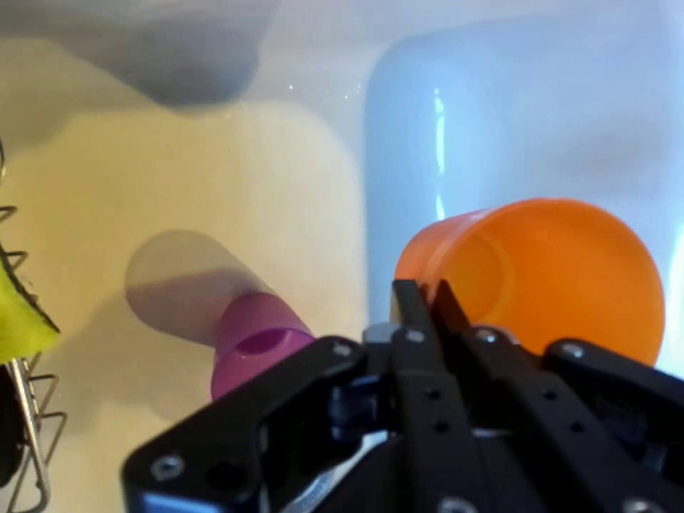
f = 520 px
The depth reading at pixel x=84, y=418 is 15.5 inches.
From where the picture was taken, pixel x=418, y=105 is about 15.4 inches away.
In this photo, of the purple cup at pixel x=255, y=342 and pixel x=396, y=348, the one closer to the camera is pixel x=396, y=348.
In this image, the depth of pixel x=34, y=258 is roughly 14.0 inches.
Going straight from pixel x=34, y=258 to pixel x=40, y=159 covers 2.7 inches.
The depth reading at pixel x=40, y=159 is 13.4 inches.
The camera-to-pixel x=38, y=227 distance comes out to 13.8 inches.
